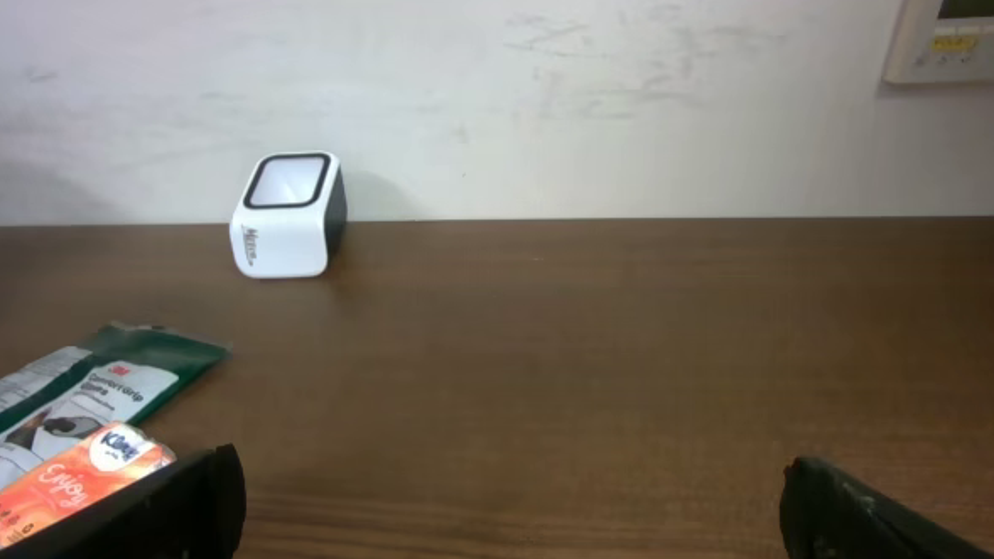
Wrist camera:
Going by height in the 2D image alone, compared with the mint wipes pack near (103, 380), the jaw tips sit lower.
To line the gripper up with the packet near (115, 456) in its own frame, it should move 21.3 cm to the left and 14.1 cm down.
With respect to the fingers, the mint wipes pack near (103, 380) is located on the left.
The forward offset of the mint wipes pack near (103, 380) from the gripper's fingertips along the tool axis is 24.1 cm.
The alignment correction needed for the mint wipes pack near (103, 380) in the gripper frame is 27.5 cm to the left and 14.7 cm down.
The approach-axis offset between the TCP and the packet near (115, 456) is 16.0 cm.
